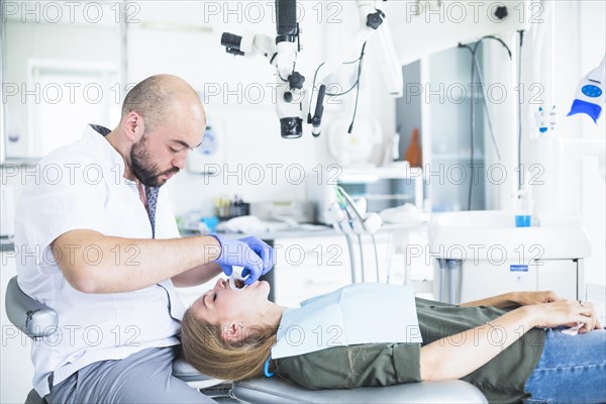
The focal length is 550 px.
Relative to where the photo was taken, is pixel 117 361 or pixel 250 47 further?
pixel 250 47

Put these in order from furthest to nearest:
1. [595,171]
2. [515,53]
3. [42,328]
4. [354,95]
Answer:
1. [354,95]
2. [595,171]
3. [515,53]
4. [42,328]

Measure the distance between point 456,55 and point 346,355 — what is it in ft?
8.16

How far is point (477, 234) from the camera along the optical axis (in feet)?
5.33

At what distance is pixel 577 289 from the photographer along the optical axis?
5.52ft

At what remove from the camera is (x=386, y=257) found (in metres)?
2.74

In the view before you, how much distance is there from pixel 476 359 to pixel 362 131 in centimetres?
209

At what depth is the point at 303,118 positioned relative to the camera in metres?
1.49

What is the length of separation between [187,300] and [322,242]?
68cm

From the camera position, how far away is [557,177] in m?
1.76

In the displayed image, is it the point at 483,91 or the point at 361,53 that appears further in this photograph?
the point at 483,91

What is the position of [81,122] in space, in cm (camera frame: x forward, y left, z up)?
(271, 110, 39)

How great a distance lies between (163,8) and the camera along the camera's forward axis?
2.88 m

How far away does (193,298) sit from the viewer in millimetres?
2482

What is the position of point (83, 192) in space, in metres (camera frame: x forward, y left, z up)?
(1.17, 0.47, 0.02)

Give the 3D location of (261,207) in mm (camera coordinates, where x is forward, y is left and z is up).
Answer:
(3029, 232, -31)

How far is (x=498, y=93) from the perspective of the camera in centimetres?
304

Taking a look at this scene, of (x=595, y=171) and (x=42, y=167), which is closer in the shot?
(x=42, y=167)

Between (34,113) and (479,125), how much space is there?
2.38m

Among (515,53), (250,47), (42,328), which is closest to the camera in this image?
(42,328)

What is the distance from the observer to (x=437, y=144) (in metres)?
3.19

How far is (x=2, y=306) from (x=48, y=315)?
4.71 feet

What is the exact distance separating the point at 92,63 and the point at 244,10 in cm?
88
